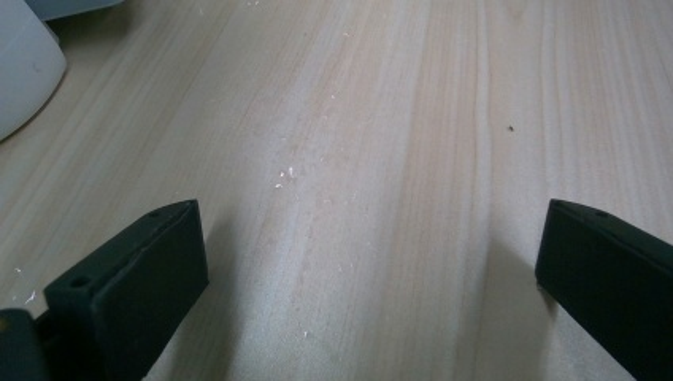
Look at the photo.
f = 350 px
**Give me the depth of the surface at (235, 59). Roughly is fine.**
14 centimetres

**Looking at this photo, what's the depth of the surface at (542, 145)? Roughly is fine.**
12 centimetres

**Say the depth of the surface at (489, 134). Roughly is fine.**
12 centimetres

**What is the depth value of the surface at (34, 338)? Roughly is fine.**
5 centimetres

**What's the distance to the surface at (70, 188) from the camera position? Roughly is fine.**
11 centimetres

